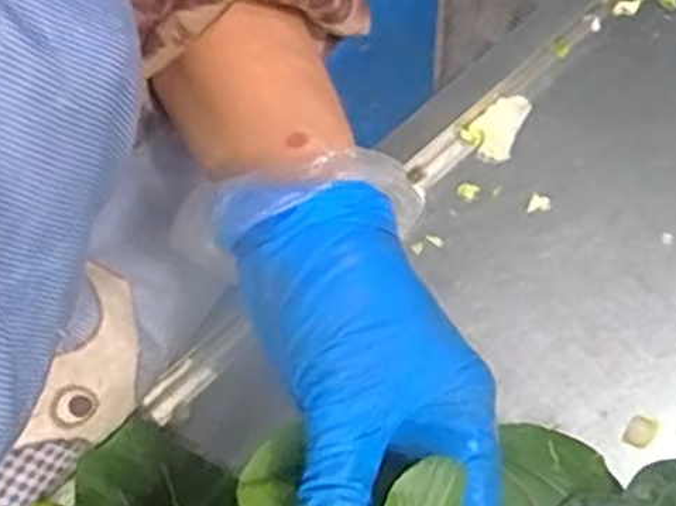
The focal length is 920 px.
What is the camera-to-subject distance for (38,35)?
0.689 feet

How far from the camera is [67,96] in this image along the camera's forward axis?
21.7 centimetres

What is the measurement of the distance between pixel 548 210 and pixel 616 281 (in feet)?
0.162

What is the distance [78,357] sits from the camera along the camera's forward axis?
0.340 m

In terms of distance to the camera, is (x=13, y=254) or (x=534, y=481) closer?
(x=13, y=254)

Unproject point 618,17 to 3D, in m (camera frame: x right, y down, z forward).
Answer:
(0.156, -0.131, 0.502)

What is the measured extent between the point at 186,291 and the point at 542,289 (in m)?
0.177

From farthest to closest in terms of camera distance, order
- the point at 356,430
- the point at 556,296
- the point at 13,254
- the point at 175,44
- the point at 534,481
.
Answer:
the point at 556,296 > the point at 534,481 > the point at 175,44 > the point at 356,430 > the point at 13,254

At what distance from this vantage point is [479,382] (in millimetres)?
281

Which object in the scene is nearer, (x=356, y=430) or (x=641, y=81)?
(x=356, y=430)

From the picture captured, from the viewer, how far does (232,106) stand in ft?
0.981

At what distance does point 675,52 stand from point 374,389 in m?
0.325

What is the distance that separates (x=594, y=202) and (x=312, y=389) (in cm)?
25.1

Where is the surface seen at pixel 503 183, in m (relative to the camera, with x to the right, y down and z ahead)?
(0.084, -0.035, 0.466)

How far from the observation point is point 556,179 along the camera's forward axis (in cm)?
46.6

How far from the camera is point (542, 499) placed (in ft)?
1.107

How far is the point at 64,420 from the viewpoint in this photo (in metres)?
0.344

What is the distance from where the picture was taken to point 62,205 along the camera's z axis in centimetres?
22.8

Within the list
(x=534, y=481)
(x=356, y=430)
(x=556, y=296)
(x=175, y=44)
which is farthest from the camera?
(x=556, y=296)

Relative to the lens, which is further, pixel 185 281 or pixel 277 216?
pixel 185 281

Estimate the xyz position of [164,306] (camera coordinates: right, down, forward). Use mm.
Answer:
(-66, 21, 366)

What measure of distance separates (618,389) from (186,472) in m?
0.200

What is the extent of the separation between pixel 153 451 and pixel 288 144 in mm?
167
